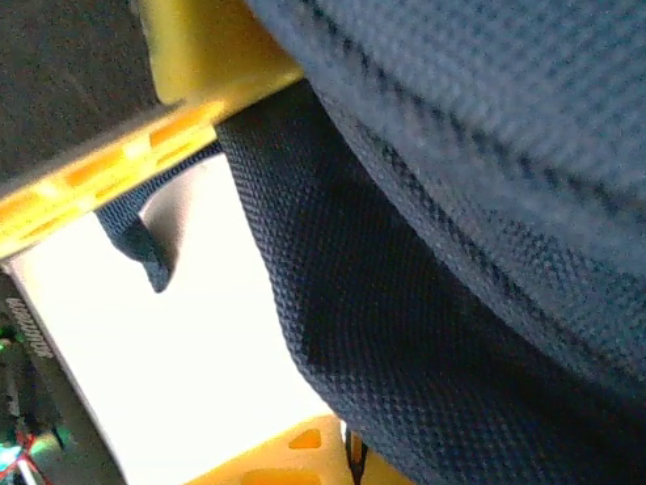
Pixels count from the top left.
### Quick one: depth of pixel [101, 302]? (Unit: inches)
8.3

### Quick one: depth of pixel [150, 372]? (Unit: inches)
7.5

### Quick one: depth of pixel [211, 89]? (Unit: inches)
2.1

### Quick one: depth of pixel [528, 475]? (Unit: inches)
2.2

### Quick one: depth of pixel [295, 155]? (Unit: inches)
3.1

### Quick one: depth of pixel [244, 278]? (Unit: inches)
5.8

